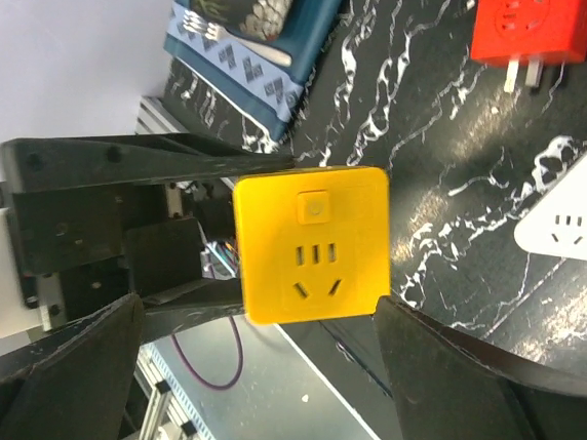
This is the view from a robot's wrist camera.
Could the gripper sweep through the whole right half of the photo and hit the red cube at x=527, y=23?
Answer:
yes
Which direction, left or right, do you sweep the white triangular power strip at x=558, y=226 to get it farther from the gripper, as the camera sees it?
Answer:
right
Would it be wrong to say the red cube at x=527, y=23 is in the right half of the picture?
Answer:
no
